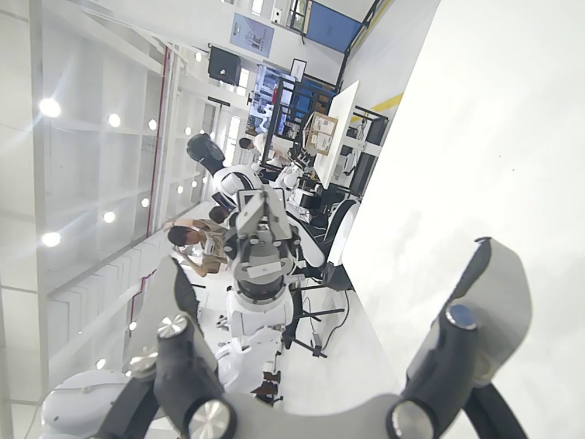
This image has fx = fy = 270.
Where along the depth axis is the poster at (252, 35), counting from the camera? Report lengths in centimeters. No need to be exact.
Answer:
398 cm.
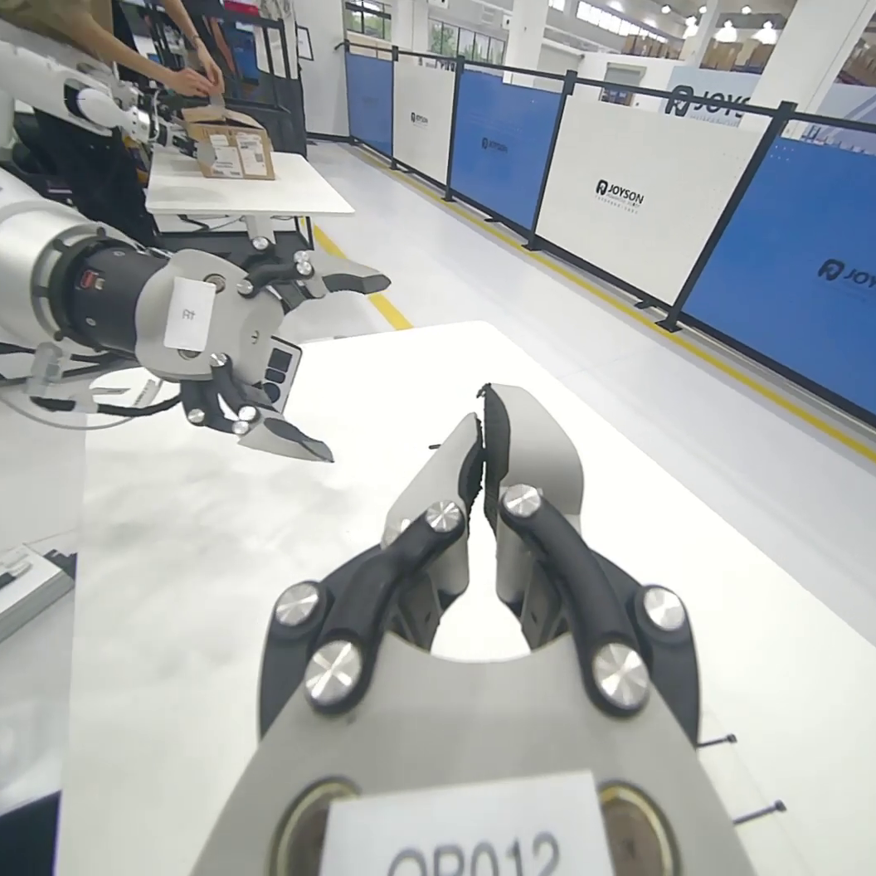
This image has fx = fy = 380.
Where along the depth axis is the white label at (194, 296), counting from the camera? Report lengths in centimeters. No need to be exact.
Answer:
20 cm.
